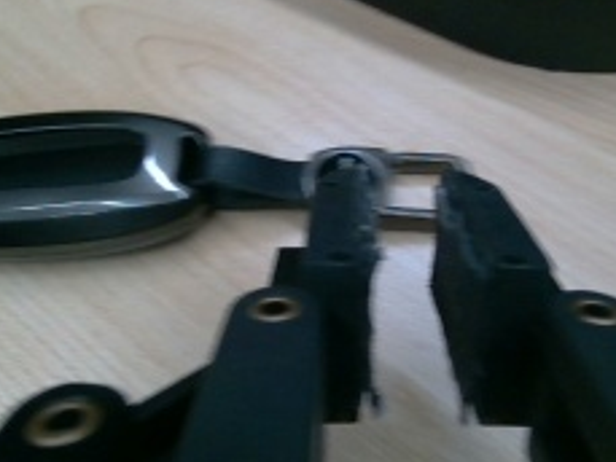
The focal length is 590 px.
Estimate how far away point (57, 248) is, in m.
0.136
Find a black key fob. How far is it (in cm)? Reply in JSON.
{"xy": [44, 183], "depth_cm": 13.6}
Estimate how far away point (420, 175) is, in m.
0.155
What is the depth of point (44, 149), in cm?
14.1
